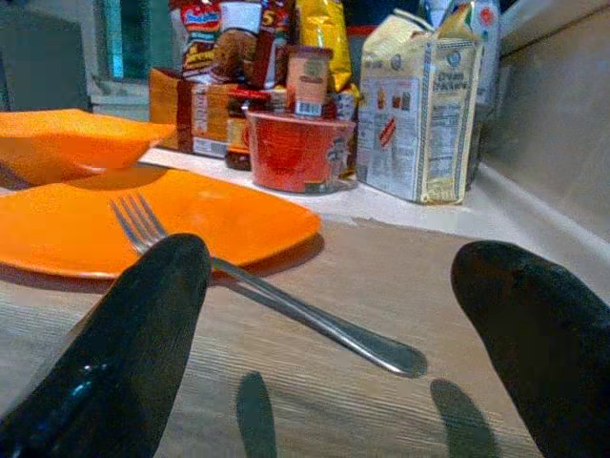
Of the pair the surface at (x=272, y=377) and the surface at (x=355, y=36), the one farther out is the surface at (x=355, y=36).
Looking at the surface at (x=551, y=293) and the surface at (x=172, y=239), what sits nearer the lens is the surface at (x=551, y=293).
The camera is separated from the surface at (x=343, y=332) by 180 millimetres.
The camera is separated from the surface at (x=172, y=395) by 73 millimetres.
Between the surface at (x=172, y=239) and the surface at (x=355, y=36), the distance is 551 millimetres.
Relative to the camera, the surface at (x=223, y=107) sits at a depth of 573 millimetres.
